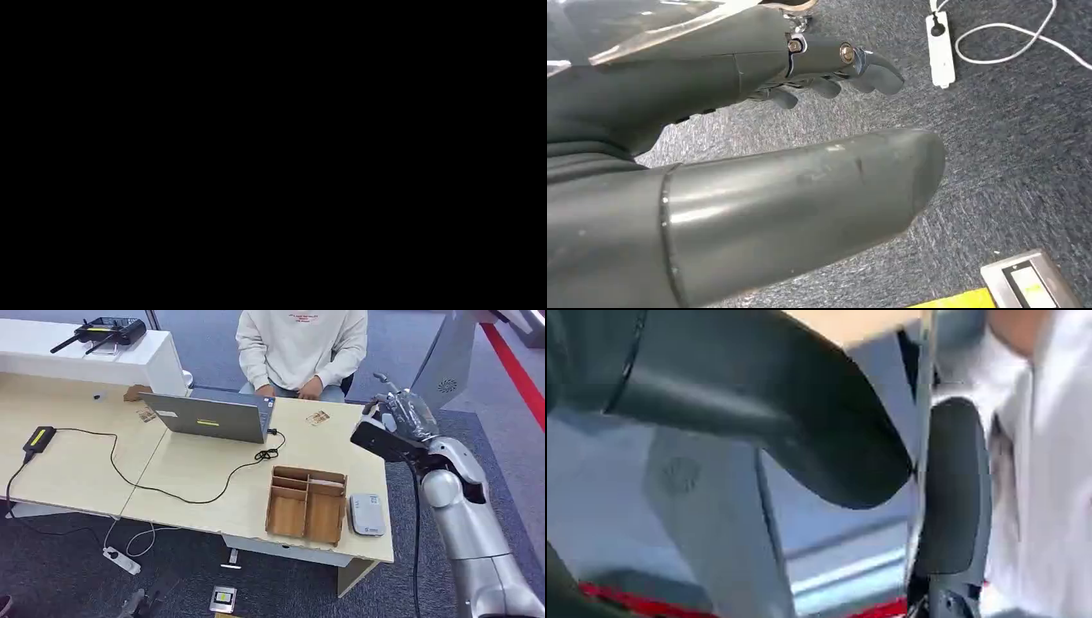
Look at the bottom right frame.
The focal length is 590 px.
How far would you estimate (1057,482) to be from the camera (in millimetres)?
901

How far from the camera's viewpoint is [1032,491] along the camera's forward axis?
0.919 metres

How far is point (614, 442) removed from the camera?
2.005 meters

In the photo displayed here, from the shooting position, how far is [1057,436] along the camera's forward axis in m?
0.910

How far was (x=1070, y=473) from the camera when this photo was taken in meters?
0.892

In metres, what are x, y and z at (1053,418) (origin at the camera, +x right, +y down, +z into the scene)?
(0.375, -0.074, 0.915)

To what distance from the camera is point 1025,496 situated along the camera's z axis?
0.924 m

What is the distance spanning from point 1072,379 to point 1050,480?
0.541ft

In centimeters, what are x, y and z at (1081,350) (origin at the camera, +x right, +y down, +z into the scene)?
(41.3, -18.2, 90.0)

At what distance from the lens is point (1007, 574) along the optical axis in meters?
0.941

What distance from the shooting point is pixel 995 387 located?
2.855ft

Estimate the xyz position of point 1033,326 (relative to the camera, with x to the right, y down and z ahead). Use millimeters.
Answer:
(299, -192, 809)

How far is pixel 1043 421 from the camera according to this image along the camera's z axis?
921 mm
